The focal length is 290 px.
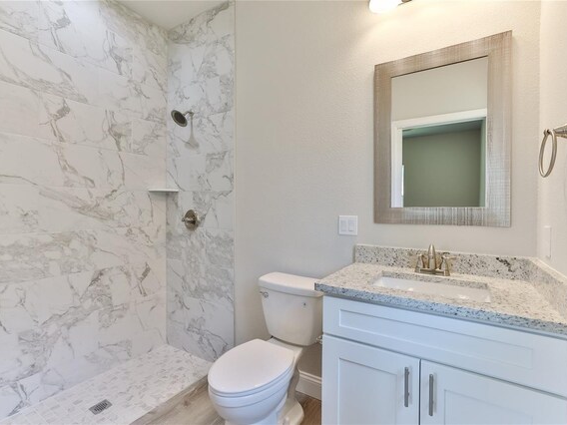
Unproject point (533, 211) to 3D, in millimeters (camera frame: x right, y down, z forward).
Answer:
(1073, -6, 1226)

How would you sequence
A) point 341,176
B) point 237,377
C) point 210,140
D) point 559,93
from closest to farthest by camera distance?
point 559,93 < point 237,377 < point 341,176 < point 210,140

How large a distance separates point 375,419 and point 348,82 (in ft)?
5.28

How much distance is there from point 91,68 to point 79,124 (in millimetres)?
399

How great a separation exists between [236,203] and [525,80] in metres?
1.68

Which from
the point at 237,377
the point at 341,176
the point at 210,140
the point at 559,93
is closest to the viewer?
the point at 559,93

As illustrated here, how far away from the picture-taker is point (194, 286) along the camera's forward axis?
227cm

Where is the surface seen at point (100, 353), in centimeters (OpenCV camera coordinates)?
(-127, 98, 200)

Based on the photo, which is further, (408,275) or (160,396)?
(160,396)

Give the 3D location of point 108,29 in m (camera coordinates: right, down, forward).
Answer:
(-1.24, -1.29, 2.04)

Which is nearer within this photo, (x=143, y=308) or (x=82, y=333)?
(x=82, y=333)

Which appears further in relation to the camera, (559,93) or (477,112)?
(477,112)

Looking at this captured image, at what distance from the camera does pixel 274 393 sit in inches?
49.9

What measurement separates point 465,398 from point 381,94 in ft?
4.50

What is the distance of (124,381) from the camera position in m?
1.93

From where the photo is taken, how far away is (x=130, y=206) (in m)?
2.19

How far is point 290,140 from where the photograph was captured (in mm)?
1820

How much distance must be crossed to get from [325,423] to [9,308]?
1.77 meters

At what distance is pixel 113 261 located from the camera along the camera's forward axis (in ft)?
6.86

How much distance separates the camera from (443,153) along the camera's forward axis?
1.43 m

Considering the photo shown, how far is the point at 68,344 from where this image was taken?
184 centimetres

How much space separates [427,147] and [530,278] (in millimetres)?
728

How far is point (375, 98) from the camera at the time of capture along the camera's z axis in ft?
5.06
